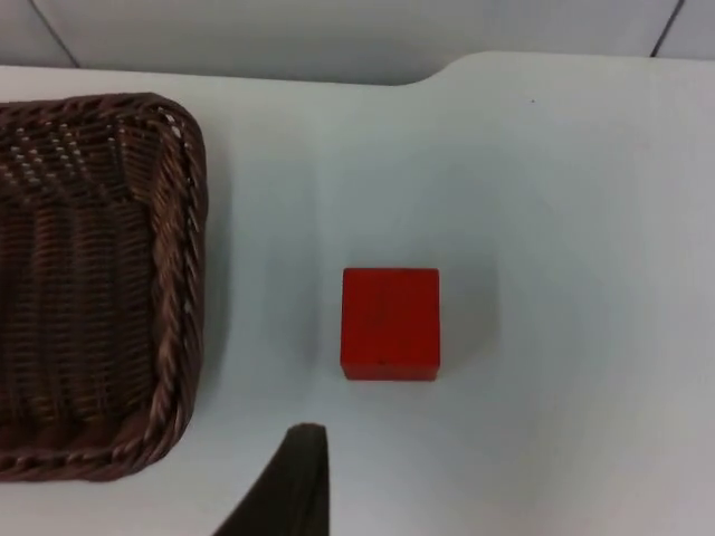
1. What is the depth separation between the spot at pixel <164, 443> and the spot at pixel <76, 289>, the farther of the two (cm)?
8
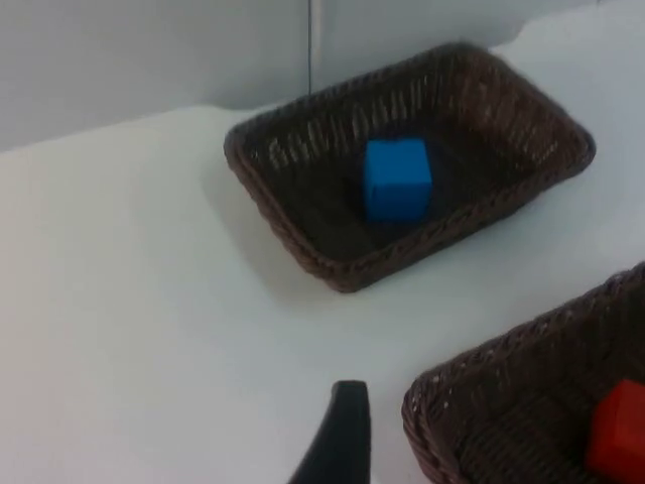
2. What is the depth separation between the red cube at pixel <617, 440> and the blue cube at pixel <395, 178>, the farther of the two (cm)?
12
